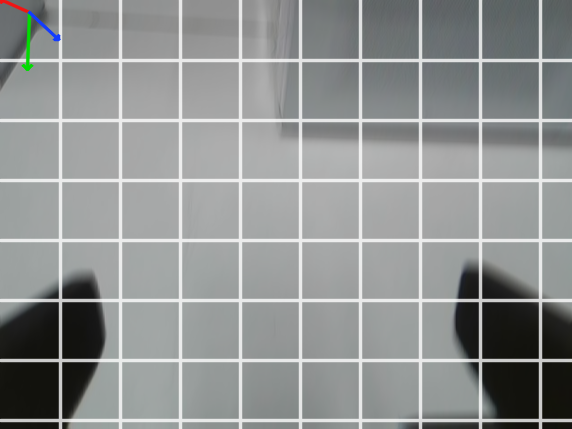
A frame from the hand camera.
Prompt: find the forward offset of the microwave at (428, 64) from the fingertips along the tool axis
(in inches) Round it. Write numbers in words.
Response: fifteen inches

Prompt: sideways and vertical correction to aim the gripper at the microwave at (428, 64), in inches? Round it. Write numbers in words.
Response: right six inches / up one inch

